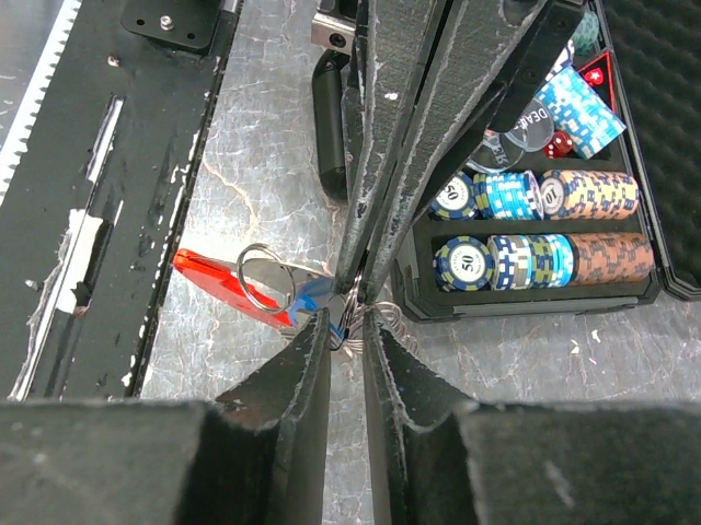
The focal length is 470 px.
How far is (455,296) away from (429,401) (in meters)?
0.25

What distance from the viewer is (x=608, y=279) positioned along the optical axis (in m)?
0.35

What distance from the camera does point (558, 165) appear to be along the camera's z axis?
373mm

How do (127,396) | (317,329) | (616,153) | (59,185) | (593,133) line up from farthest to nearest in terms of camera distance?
(616,153) > (593,133) > (59,185) > (127,396) > (317,329)

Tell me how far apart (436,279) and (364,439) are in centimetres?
12.7

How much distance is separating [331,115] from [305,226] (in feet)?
0.30

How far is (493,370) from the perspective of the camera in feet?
1.23

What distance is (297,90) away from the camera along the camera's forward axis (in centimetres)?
40.3

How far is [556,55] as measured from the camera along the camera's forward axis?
0.14 metres

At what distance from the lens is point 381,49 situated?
0.371 ft

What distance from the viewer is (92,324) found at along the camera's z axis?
32.0cm

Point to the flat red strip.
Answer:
[218,282]

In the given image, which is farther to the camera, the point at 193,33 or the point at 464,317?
the point at 193,33

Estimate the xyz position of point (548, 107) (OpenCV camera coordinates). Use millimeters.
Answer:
(158, -124, 376)

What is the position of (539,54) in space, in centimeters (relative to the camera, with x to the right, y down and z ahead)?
(5.6, -6.2, 14.1)

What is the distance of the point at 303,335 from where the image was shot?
11.8 cm

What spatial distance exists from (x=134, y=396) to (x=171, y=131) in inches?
7.83

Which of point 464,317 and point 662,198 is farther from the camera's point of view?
point 662,198
